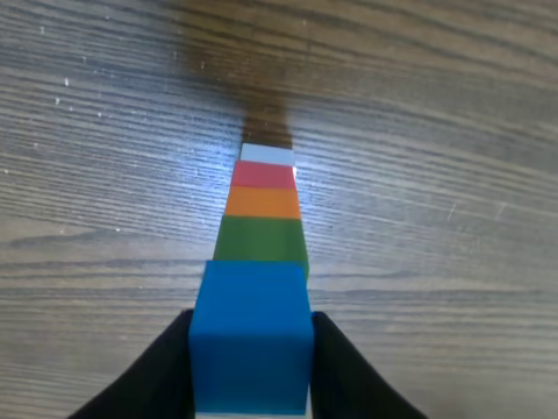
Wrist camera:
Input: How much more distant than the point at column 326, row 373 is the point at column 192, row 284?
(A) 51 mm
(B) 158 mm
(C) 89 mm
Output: B
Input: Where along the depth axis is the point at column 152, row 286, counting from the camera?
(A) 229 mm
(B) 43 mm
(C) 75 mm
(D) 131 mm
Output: A
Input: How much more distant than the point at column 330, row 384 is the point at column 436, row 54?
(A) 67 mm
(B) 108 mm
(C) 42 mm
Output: B
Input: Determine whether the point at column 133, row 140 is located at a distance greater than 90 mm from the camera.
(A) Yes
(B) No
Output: A
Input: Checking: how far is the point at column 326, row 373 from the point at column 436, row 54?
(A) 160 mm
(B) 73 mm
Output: A
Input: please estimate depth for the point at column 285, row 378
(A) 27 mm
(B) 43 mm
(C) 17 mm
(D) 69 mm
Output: D
